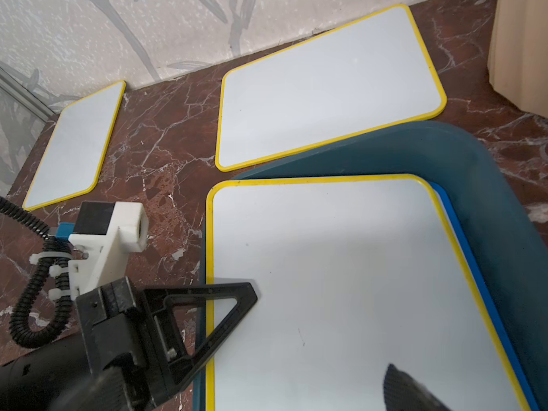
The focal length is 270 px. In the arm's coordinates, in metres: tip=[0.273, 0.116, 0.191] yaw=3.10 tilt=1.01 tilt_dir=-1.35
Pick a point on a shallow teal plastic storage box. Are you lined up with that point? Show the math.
Shallow teal plastic storage box: at (539, 254)
Where the gripper would land if it went straight down: (322, 383)
Offset right in the image ≈ 0.149 m
Offset up in the image ≈ 0.068 m
Image right, in the arm's axes = (cos(yaw), sin(yaw)) = (cos(3.10), sin(3.10)) = (-0.999, 0.042)
Image up, in the arm's axes = (-sin(yaw), cos(yaw)) = (-0.042, -0.999)
Move = offset right × image right + offset up × image up = 0.149 × (-0.999, 0.042) + 0.068 × (-0.042, -0.999) = (-0.152, -0.062) m
New position = tip + move = (0.273, 0.116) + (-0.152, -0.062) = (0.121, 0.054) m
Distance to move = √((-0.152)² + (-0.062)²) = 0.164 m
Lined up (within 0.02 m)? 0.164 ≥ 0.02, so no
